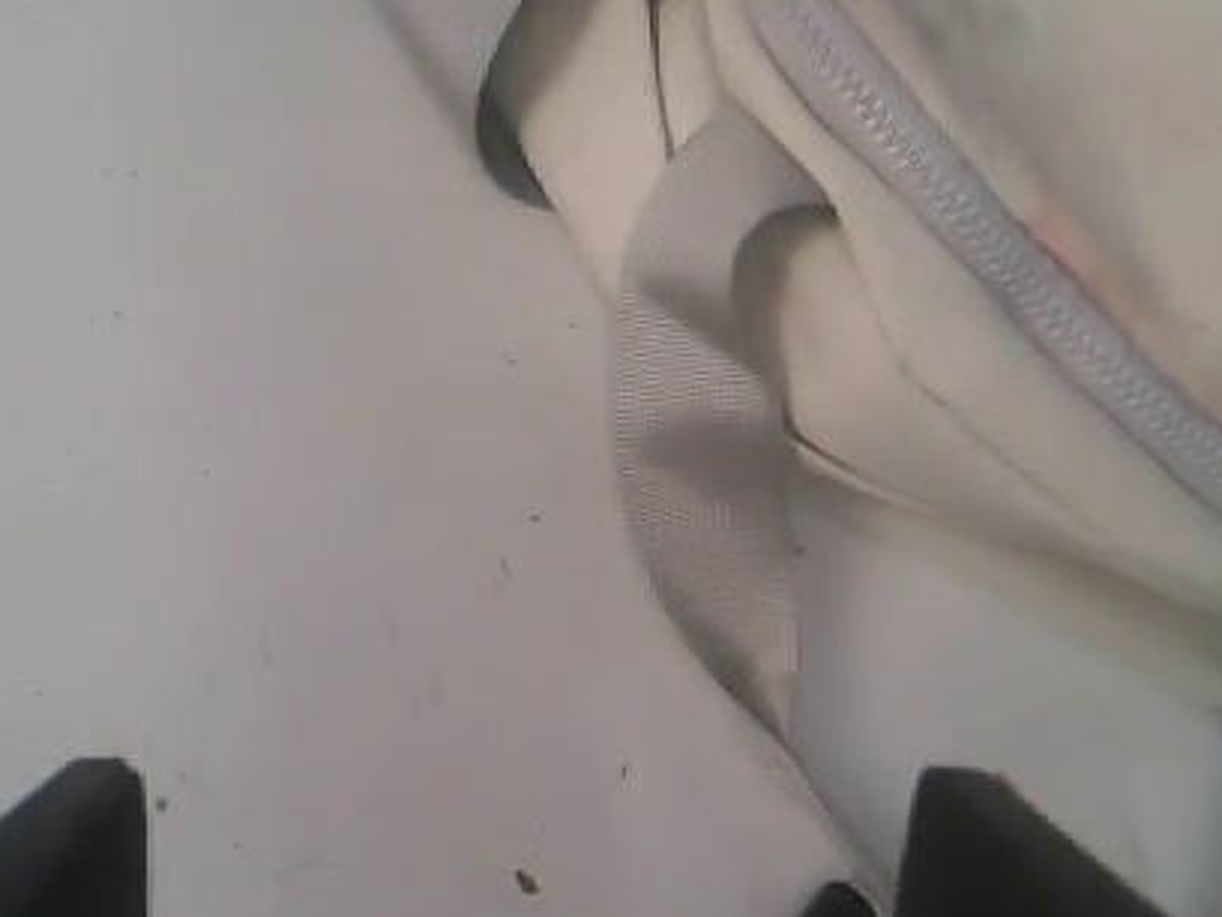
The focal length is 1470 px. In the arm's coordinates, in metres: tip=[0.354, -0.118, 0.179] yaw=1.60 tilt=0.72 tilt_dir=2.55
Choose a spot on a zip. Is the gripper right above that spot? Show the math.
Zip: at (816, 46)
Going straight down, the gripper lands at: (88, 805)
Offset right in the image: about 0.126 m
Offset up in the image: about 0.154 m
Image right, in the arm's axes = (cos(yaw), sin(yaw)) = (cos(1.60), sin(1.60)) = (-0.029, 1.000)
Image up, in the arm's axes = (-sin(yaw), cos(yaw)) = (-1.000, -0.029)
Move = offset right * image right + offset up * image up = 0.126 * (-0.029, 1.000) + 0.154 * (-1.000, -0.029) = (-0.158, 0.122) m
Goal = tip + move = (0.354, -0.118) + (-0.158, 0.122) = (0.196, 0.004) m
Distance to move = sqrt((-0.158)^2 + 0.122^2) = 0.200 m
Lined up (within 0.02 m)? 0.200 >= 0.02, so no
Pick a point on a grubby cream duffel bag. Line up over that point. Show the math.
Grubby cream duffel bag: at (1004, 160)
Going straight down, the gripper lands at: (88, 805)
Offset right in the image: about 0.171 m
Offset up in the image: about 0.135 m
Image right, in the arm's axes = (cos(yaw), sin(yaw)) = (cos(1.60), sin(1.60)) = (-0.029, 1.000)
Image up, in the arm's axes = (-sin(yaw), cos(yaw)) = (-1.000, -0.029)
Move = offset right * image right + offset up * image up = 0.171 * (-0.029, 1.000) + 0.135 * (-1.000, -0.029) = (-0.140, 0.167) m
Goal = tip + move = (0.354, -0.118) + (-0.140, 0.167) = (0.214, 0.049) m
Distance to move = sqrt((-0.140)^2 + 0.167^2) = 0.218 m
Lined up before the move (within 0.02 m)? 0.218 >= 0.02, so no
